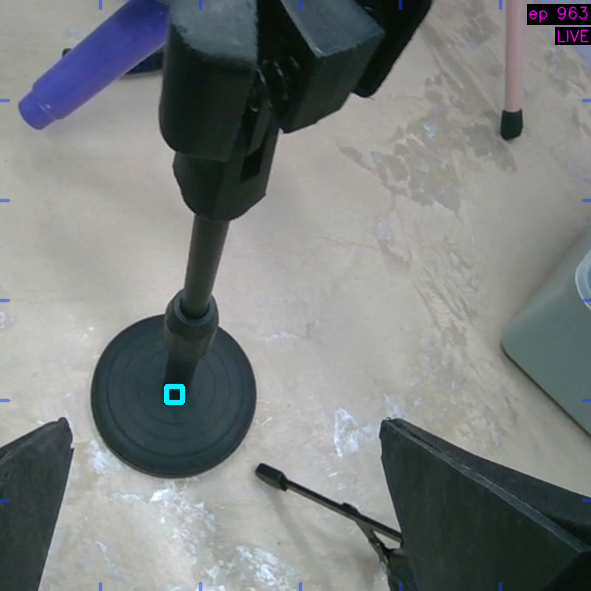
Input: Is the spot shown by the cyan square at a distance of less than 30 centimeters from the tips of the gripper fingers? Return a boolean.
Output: true
